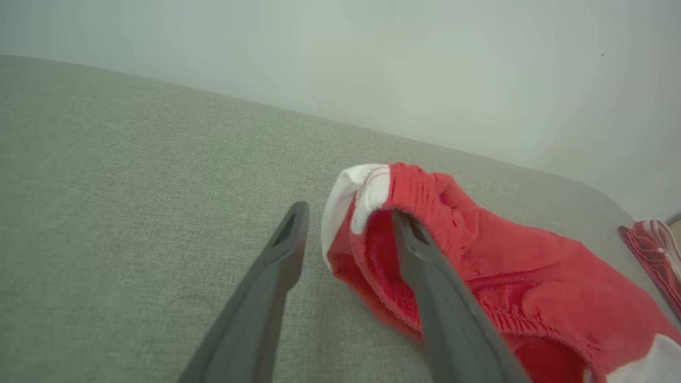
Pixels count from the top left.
i need the depth for point (107, 143) -> roughly 7.6 inches
Point (578, 32) — depth? -> roughly 17.4 inches
For the log: distance between point (599, 50) and point (594, 172)? -> roughly 15.0 inches
Give me the range from the camera to point (187, 119). -> roughly 9.7 inches
closer to camera: point (599, 50) or point (594, 172)? -> point (599, 50)
